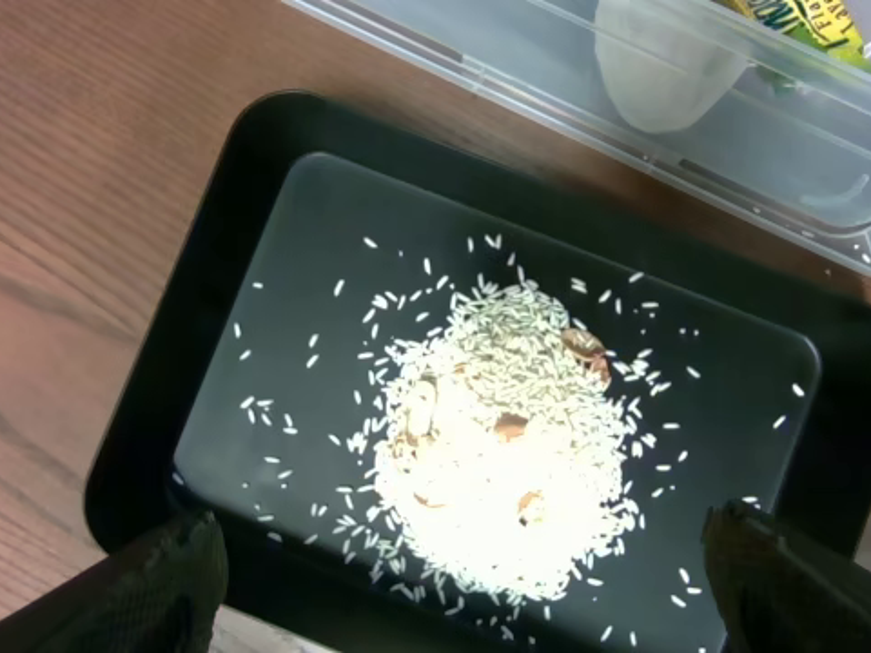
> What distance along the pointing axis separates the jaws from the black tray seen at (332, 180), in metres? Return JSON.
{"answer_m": 0.188}
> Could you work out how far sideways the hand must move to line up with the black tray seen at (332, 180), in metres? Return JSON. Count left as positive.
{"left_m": 0.055}
